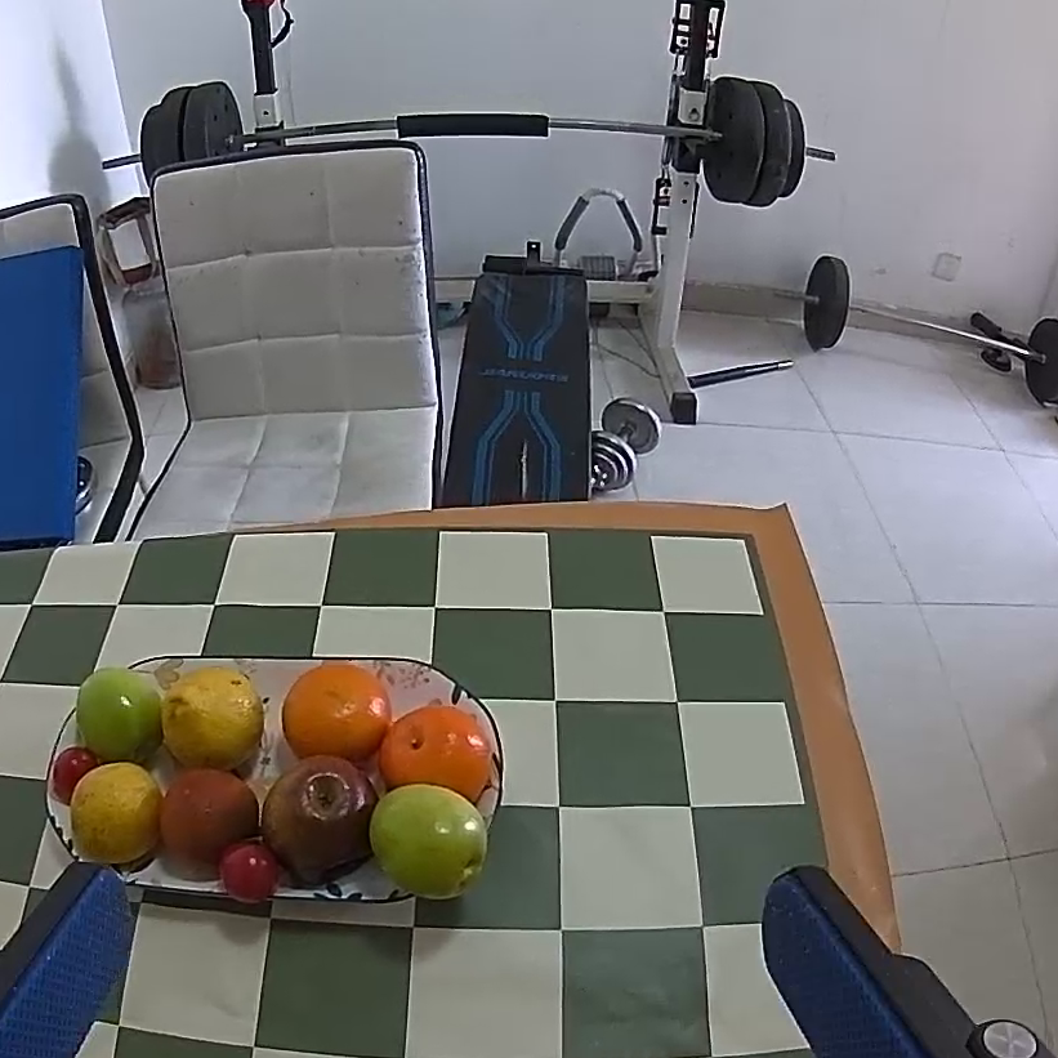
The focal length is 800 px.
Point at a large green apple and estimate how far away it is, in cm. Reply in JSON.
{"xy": [423, 831], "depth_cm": 37.3}
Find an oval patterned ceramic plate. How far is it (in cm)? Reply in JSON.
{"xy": [416, 686], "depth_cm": 49.0}
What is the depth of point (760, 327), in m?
2.18
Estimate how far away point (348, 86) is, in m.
1.68
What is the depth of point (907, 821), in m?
1.20
